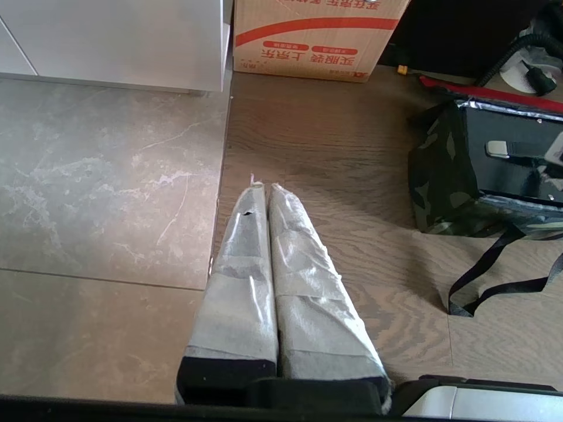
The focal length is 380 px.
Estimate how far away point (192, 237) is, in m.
0.717
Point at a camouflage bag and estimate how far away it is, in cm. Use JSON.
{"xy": [441, 175], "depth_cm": 65.7}
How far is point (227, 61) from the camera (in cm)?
85.1
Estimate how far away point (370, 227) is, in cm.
73.3
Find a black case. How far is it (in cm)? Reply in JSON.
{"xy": [516, 170], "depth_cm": 60.9}
